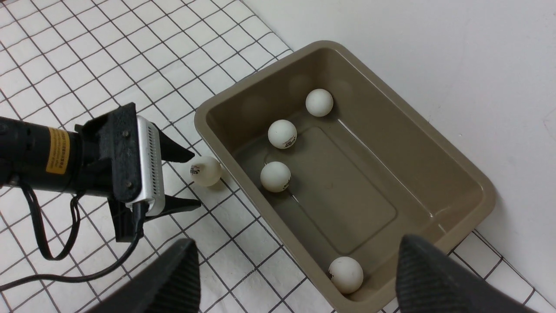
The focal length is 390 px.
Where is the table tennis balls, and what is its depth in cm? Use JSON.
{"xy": [282, 134], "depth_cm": 53.3}
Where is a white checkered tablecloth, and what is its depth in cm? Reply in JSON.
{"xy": [65, 52], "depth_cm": 63.7}
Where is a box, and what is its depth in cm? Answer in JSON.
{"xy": [404, 144], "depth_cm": 50.8}
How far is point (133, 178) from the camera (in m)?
0.326
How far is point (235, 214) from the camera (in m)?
0.510
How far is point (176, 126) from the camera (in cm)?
57.7
